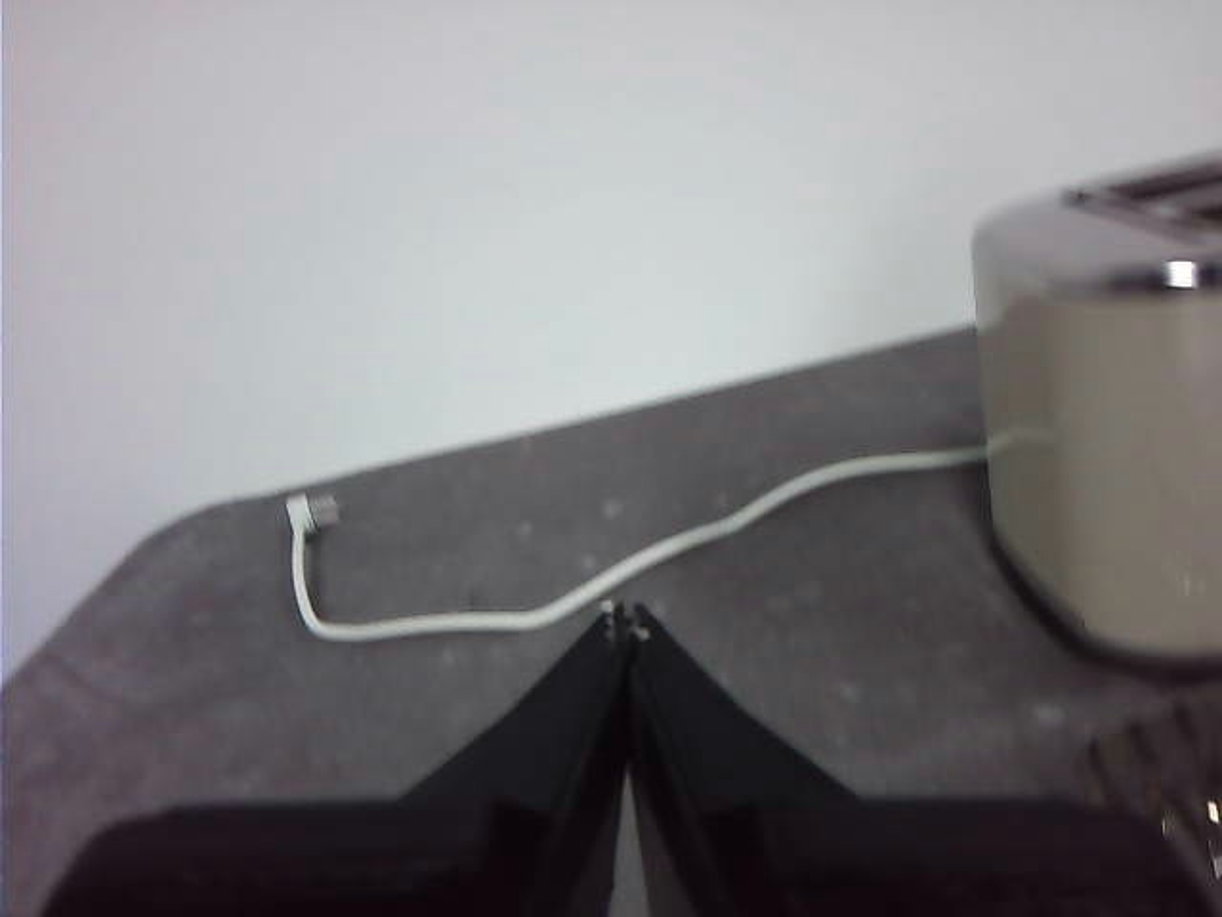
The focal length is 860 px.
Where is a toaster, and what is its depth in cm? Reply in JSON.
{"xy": [1108, 440], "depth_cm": 31.6}
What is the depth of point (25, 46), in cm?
63.8
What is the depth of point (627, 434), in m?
0.737
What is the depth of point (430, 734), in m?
0.440
